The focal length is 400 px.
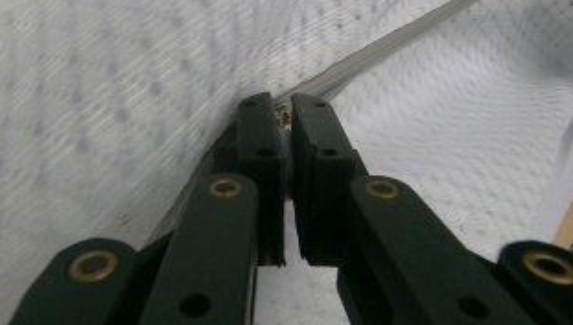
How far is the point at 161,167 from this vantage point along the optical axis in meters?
0.10

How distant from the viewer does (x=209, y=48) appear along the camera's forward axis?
117 millimetres

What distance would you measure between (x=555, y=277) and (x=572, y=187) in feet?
0.60

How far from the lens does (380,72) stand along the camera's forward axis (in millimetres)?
155

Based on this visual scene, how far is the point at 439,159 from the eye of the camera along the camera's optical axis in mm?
162

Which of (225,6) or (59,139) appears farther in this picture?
(225,6)

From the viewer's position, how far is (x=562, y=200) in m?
0.21

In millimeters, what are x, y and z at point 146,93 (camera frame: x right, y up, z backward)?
(-38, 19, -106)

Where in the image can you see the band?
(419, 32)

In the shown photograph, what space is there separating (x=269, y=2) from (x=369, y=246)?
3.80 inches

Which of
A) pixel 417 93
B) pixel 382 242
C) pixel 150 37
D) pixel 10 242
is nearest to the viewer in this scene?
pixel 382 242

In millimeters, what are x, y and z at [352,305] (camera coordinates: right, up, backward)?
(12, -27, -77)

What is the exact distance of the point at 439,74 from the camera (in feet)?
0.57

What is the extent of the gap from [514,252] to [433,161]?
0.10 metres

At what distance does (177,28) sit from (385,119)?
8.4 centimetres

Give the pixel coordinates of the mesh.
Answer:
(50,56)

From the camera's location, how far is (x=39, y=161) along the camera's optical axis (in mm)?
90

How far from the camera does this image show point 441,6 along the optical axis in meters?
0.17

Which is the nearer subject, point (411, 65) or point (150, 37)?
point (150, 37)
